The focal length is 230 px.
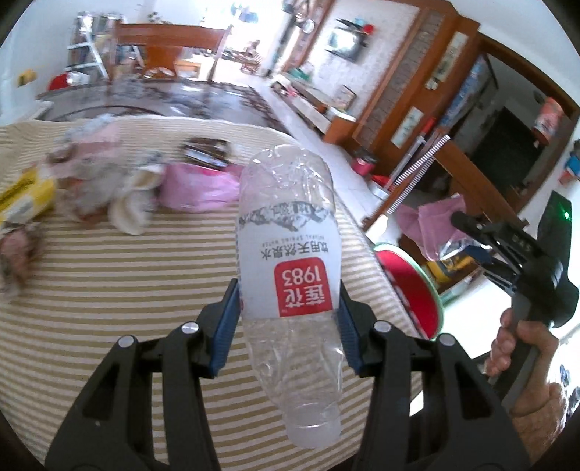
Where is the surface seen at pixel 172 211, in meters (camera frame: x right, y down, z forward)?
(-0.141, -0.029, 0.245)

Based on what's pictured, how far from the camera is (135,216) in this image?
218 mm

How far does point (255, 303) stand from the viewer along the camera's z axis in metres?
0.105

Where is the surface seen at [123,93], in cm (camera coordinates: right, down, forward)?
(-45.6, -38.7, 39.7)

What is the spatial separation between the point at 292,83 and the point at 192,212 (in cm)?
370.2

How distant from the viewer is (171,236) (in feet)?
0.735

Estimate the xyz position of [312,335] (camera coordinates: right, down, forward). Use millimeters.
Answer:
(11, 47, 100)

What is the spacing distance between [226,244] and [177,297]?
84 millimetres

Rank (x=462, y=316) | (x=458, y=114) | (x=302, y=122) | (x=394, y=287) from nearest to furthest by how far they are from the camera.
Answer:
(x=394, y=287) < (x=462, y=316) < (x=458, y=114) < (x=302, y=122)

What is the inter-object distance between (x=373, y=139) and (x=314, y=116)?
85.4cm

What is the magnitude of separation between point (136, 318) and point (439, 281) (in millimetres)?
2062

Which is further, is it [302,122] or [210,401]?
[302,122]

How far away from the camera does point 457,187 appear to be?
1.769 feet

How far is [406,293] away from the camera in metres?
0.513

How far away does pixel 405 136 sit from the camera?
6.733 ft

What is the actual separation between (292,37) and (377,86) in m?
2.752

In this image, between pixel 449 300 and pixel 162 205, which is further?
pixel 449 300

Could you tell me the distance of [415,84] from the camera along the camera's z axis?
5.678 ft

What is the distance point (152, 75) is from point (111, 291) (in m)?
0.765

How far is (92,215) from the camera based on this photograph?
189 millimetres

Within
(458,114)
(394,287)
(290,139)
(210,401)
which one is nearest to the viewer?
(210,401)

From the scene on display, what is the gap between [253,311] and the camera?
105 millimetres

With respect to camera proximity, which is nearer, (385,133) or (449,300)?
(449,300)
